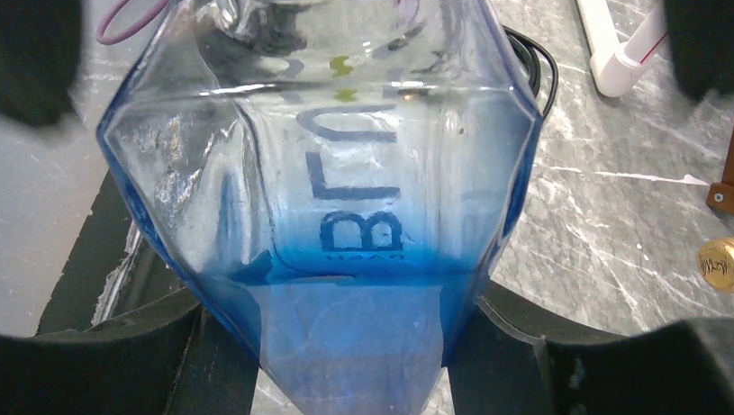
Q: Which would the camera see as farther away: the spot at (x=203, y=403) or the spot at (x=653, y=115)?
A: spot at (x=653, y=115)
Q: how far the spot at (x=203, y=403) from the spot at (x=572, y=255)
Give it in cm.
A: 31.9
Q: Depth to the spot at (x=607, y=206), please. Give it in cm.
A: 34.4
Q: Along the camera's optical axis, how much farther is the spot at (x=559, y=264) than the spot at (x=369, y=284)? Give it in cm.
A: 25.4
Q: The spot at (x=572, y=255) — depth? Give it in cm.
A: 32.7
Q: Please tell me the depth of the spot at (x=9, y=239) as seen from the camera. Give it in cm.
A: 34.0
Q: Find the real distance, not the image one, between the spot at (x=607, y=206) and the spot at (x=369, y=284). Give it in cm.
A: 34.9
